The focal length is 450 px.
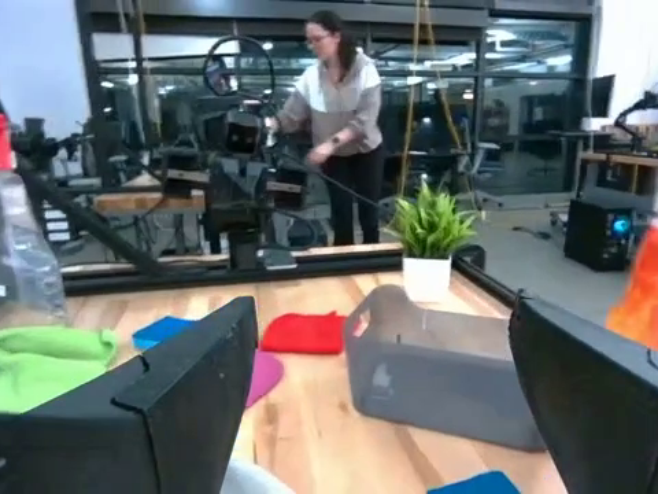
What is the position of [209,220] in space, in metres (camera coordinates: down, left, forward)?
(-0.043, 0.192, 0.729)

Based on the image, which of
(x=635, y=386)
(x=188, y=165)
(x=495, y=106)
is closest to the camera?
(x=635, y=386)

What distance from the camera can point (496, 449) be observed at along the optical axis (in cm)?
36.2

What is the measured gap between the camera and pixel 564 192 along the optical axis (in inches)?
199.67

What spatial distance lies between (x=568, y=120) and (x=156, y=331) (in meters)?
5.55

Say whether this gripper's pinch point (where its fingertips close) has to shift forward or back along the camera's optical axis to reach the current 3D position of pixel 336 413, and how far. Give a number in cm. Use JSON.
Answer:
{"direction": "forward", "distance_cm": 30.8}

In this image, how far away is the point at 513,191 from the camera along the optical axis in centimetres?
504.1

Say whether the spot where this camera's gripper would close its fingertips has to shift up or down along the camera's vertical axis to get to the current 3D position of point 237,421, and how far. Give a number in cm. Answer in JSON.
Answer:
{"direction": "down", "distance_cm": 1.9}

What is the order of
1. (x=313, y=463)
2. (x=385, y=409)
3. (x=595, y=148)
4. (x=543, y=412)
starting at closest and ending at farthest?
(x=543, y=412), (x=313, y=463), (x=385, y=409), (x=595, y=148)

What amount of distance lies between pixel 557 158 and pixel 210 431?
5724 millimetres

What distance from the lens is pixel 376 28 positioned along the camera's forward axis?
4.25 metres

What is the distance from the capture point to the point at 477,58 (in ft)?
15.38

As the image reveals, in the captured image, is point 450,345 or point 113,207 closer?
point 450,345

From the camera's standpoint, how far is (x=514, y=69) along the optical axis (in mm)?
4801

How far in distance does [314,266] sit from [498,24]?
16.299 feet

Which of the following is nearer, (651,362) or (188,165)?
(651,362)

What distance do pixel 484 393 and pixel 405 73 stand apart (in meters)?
4.55

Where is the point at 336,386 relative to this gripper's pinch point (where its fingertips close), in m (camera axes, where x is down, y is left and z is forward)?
(0.125, 0.007, 0.350)

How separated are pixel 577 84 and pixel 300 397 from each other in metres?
5.67

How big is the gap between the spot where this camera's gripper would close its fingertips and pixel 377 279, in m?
0.65

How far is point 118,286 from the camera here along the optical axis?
723 mm

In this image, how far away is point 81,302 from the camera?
2.257 ft

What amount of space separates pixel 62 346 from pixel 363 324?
13.01 inches

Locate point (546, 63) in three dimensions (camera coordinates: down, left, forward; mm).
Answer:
(-2034, -2418, 4825)

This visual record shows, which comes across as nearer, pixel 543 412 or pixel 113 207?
pixel 543 412

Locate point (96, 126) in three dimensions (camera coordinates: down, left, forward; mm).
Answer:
(-570, 1100, 2158)

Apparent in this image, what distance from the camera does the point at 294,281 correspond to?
75.2 centimetres
